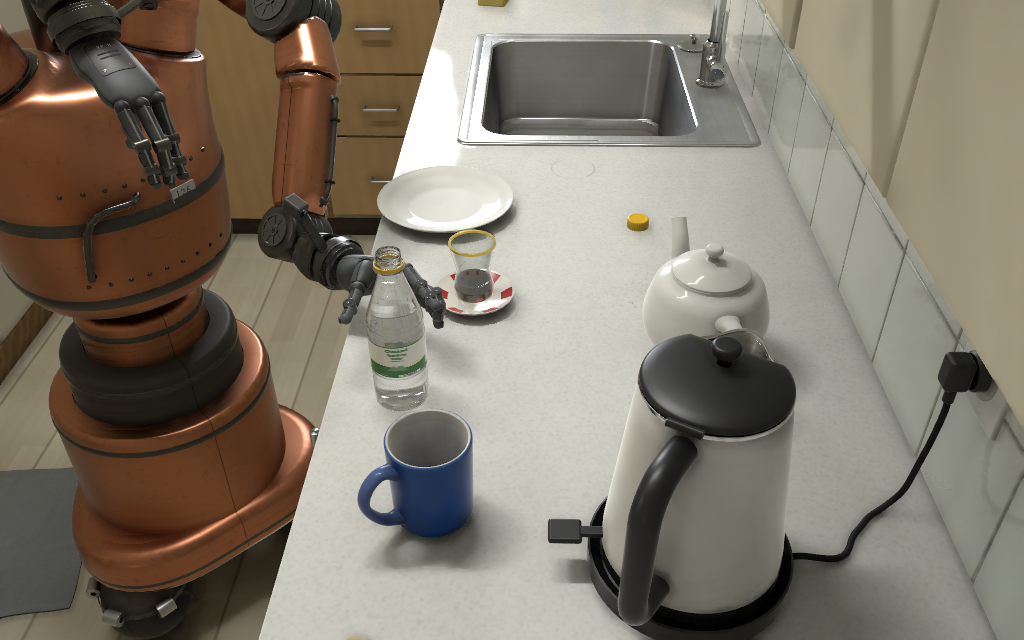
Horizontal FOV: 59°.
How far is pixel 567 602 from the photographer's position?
0.788 m

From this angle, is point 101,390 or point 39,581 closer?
point 101,390

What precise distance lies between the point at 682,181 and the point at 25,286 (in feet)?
3.364

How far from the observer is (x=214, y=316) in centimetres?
167.2

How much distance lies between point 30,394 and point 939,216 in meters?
2.638

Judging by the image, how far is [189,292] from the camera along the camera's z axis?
147.9cm

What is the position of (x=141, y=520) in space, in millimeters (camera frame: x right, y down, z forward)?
(-679, 368, 1662)

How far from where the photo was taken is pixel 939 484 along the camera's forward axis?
2.839 ft

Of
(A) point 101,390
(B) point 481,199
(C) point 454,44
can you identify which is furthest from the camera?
(C) point 454,44

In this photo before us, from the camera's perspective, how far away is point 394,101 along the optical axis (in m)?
2.687

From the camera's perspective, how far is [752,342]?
748 millimetres

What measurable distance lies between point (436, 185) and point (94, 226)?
19.48 inches

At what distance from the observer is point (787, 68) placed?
1420mm

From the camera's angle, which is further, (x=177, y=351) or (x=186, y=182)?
(x=177, y=351)

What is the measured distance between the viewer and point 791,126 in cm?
139.4

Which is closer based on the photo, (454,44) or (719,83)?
(719,83)

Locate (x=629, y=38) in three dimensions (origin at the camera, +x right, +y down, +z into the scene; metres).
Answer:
(0.248, -0.594, 1.913)

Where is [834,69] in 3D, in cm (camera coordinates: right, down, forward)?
(6.4, -5.0, 17.9)

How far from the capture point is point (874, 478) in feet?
2.962

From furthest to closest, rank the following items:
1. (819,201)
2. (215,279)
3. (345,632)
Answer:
(215,279) → (819,201) → (345,632)

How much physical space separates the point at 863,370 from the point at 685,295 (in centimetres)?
24.3

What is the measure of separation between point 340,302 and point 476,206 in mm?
1468

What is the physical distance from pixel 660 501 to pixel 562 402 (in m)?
0.379
